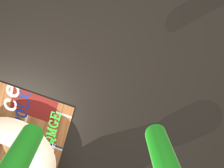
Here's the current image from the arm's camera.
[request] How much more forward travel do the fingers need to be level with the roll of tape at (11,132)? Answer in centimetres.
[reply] 4.7 cm more.
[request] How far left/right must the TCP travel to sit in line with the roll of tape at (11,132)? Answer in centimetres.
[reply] Something like 8.9 cm left.
